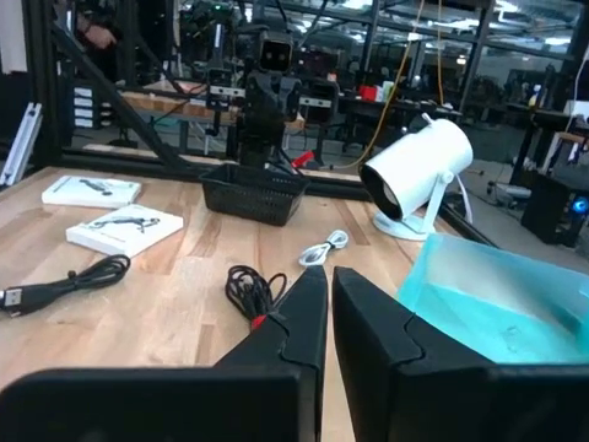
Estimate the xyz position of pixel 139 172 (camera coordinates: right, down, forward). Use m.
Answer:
(-0.282, -0.088, 0.728)

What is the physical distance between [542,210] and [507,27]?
1976mm

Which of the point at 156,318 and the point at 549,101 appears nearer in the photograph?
the point at 156,318

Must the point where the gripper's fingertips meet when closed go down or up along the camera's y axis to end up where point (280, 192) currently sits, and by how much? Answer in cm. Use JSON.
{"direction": "up", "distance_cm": 6.8}

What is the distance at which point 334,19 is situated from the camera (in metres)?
3.734

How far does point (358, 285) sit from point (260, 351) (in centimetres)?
3.6

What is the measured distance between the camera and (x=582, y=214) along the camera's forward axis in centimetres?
292.5

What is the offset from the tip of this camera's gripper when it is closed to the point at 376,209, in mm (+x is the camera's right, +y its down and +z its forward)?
(140, -40, 635)

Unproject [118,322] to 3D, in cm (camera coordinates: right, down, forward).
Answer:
(-15.7, 9.0, 35.7)

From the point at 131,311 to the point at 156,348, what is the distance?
2.27 inches

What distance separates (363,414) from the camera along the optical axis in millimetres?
79

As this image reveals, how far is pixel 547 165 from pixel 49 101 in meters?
3.841

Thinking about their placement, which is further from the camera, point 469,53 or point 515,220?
point 469,53

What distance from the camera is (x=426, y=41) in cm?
382.4

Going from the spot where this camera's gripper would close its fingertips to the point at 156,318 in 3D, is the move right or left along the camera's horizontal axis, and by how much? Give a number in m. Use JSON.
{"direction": "left", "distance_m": 0.139}

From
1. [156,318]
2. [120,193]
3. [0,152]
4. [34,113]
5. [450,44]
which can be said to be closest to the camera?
[156,318]

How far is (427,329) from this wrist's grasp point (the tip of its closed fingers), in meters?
0.041

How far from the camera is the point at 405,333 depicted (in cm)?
6.9

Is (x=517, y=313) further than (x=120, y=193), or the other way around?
(x=120, y=193)

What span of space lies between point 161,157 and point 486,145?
13.599 ft

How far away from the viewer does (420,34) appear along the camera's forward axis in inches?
150.14

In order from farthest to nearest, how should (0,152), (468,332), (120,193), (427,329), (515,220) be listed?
(515,220), (0,152), (120,193), (468,332), (427,329)

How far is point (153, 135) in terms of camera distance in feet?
2.346

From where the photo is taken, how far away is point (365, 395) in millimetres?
77

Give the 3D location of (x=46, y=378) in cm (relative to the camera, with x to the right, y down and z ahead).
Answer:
(-2.1, 1.4, 3.4)

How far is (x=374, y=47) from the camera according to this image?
3831mm

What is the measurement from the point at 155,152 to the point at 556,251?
10.299 feet
